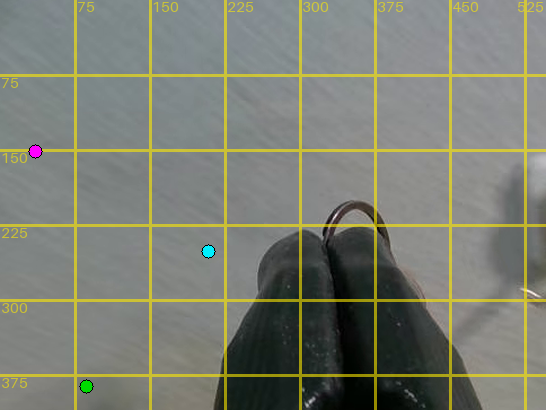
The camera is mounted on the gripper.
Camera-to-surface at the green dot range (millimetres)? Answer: 211
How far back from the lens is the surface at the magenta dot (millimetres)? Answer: 190
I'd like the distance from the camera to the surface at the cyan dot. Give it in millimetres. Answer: 202
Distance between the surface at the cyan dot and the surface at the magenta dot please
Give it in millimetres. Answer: 81
